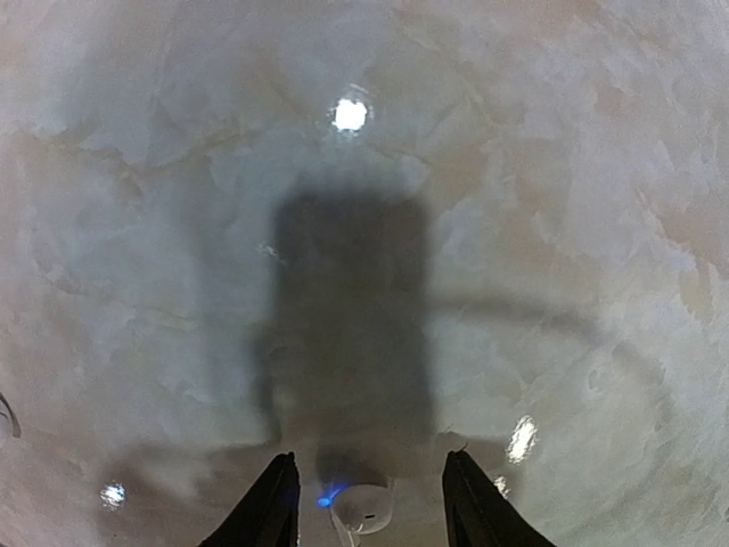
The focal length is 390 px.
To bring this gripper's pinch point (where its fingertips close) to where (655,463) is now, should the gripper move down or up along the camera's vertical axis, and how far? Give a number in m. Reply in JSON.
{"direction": "down", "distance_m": 0.024}

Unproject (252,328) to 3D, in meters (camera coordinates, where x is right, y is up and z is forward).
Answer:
(-0.028, -0.014, 0.093)

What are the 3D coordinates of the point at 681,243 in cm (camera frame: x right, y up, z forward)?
(9.9, 0.9, 9.4)

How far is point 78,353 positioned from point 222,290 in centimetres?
5.5

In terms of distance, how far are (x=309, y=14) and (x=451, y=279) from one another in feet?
0.241

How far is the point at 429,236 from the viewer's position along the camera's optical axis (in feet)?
0.297

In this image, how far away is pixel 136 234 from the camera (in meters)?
0.087

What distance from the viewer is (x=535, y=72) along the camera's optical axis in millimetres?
83

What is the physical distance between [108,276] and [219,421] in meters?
0.050

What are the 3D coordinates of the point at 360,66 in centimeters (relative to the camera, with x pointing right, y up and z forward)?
(-0.1, 4.8, 8.2)

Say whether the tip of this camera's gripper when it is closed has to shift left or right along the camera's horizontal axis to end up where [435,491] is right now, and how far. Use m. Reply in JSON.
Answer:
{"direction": "right", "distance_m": 0.020}

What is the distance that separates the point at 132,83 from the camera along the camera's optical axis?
0.079 m

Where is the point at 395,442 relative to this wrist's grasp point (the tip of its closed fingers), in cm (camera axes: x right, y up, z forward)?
(0.7, 0.5, 0.9)

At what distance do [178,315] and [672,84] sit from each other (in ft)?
0.520

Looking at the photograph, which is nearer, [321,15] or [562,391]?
[321,15]

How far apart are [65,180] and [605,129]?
0.148 m

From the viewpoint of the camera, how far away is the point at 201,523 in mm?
107

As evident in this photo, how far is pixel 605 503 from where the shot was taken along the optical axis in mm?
115

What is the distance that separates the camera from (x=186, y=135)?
8.3cm

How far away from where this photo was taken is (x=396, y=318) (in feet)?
0.309

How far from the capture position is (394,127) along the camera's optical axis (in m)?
0.085

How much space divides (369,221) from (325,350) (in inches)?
1.32

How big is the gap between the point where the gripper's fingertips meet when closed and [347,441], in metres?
0.012
